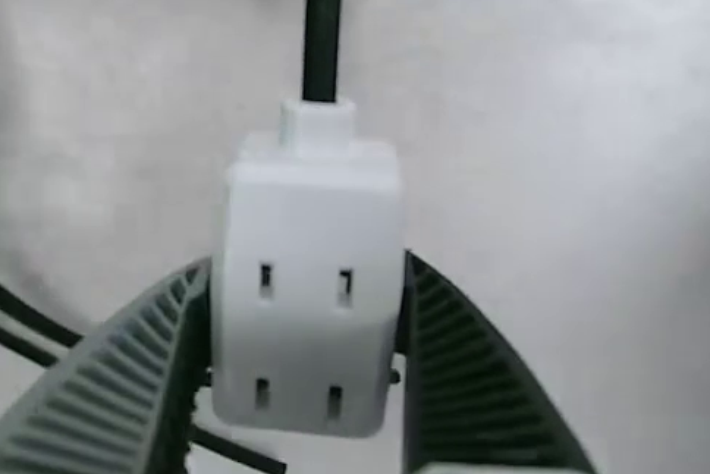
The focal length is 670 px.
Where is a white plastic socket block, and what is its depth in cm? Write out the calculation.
Location: (308, 210)
Edge pixels: (290, 431), (326, 104)
Apparent size = √((326 - 290)² + (431 - 104)²) = 329 px
True size ≈ 5.6 cm
Depth = focal length × true size / apparent size = 670 × 5.6 / 329 = 11.4 cm
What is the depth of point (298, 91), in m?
0.133
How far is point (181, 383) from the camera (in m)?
0.096
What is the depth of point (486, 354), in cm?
9.7
